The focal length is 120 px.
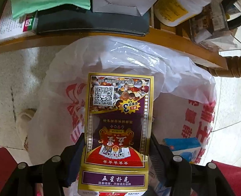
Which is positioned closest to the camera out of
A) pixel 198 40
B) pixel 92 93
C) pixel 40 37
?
pixel 92 93

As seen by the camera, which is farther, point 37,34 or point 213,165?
point 37,34

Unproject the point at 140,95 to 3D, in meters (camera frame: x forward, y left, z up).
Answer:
(0.105, -0.017, 0.002)

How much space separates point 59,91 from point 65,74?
21mm

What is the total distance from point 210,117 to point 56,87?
212 millimetres

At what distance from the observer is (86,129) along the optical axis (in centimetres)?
10.1

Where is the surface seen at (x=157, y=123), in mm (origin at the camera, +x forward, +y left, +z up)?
(288, -90, -61)

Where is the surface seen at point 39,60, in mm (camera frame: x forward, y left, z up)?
(283, 227, 107)

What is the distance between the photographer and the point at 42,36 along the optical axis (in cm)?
12.8

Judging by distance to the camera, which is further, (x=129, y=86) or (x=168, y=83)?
(x=168, y=83)

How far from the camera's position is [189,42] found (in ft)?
0.594

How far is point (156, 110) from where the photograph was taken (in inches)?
11.34

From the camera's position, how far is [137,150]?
0.101 metres

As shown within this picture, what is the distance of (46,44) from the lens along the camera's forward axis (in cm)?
16.2

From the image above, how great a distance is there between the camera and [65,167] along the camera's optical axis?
6.5 cm

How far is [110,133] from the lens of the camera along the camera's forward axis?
0.333ft

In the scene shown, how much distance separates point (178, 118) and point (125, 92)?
0.166 meters

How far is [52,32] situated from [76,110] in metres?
0.115

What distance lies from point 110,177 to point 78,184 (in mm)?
26

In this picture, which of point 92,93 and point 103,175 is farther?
point 92,93

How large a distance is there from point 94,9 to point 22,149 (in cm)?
46.0

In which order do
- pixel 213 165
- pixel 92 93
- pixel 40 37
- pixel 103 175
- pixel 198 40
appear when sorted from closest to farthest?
pixel 213 165, pixel 103 175, pixel 92 93, pixel 40 37, pixel 198 40

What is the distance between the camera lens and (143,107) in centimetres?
10.4
